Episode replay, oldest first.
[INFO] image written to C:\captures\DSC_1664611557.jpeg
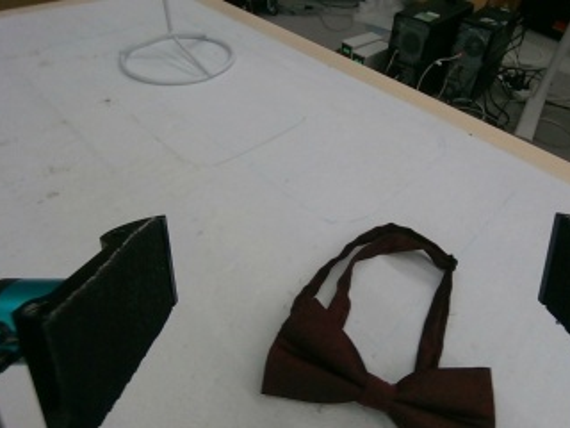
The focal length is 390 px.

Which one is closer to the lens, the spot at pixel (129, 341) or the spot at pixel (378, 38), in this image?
the spot at pixel (129, 341)
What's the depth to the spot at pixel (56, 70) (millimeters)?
469 mm
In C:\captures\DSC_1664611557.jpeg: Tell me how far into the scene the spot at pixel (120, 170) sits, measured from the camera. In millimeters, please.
341 mm
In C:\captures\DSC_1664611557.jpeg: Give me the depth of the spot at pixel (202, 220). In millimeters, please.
300 mm
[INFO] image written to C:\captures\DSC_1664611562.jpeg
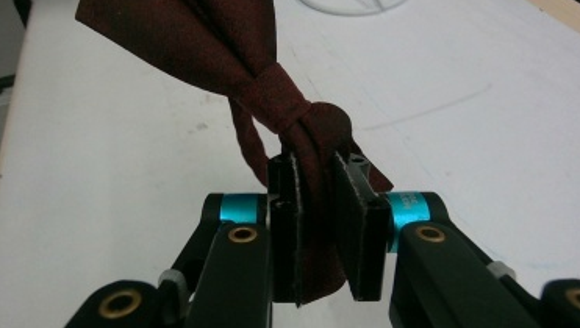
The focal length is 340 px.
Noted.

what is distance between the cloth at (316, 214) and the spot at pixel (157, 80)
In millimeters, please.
268 mm
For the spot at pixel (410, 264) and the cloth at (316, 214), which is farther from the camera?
the cloth at (316, 214)
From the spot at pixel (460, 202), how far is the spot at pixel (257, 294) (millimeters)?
203 mm
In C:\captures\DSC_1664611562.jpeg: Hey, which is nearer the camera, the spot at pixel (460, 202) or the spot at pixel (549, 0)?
the spot at pixel (460, 202)
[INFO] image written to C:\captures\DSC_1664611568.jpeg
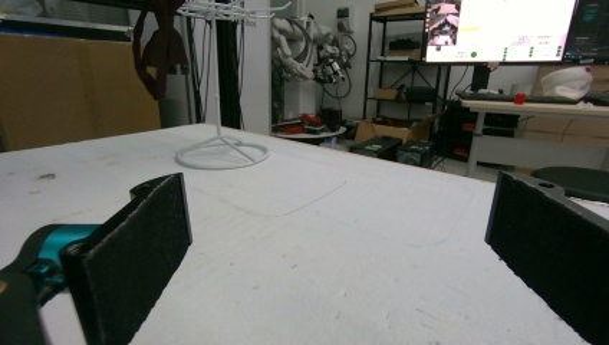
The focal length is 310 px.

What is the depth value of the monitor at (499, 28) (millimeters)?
1436 mm
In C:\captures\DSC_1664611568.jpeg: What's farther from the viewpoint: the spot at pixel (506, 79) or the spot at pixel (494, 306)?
the spot at pixel (506, 79)
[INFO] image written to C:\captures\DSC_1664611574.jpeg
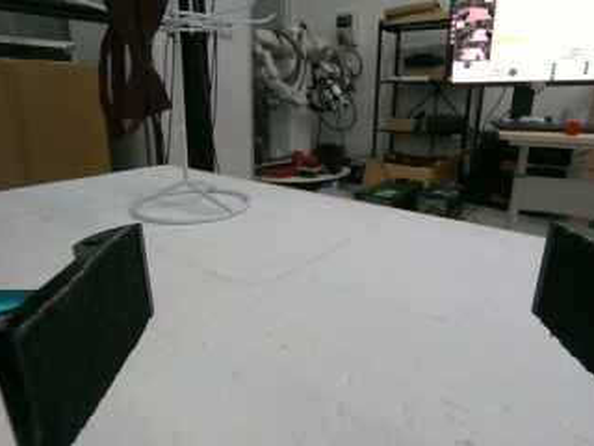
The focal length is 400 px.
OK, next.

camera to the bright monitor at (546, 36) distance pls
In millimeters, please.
1435 mm
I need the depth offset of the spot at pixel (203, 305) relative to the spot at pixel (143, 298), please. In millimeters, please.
167 mm
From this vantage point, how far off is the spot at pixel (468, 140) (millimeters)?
2902 mm
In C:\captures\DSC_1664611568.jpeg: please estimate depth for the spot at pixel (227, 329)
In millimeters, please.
166 mm
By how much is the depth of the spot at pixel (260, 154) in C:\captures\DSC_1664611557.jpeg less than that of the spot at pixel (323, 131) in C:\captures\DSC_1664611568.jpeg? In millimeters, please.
2869 mm
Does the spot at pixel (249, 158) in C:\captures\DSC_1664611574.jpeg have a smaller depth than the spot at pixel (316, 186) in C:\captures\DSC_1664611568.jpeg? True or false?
false
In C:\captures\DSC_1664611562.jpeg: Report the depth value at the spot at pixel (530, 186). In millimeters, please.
223 mm
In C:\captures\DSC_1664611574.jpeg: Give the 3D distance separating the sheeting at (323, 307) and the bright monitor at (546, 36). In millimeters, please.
1639 mm
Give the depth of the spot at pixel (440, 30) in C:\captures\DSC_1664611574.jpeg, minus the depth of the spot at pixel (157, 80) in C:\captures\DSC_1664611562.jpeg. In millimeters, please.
2733 mm
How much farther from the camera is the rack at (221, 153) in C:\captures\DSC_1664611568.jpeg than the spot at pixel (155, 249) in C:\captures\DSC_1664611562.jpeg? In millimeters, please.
283 mm
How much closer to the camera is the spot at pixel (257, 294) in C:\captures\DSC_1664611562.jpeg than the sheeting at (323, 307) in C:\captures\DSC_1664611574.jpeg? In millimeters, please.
207 mm
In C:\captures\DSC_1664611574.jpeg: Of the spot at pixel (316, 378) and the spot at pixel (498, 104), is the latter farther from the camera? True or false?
true
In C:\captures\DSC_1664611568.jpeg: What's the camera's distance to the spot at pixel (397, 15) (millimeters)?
2856 mm
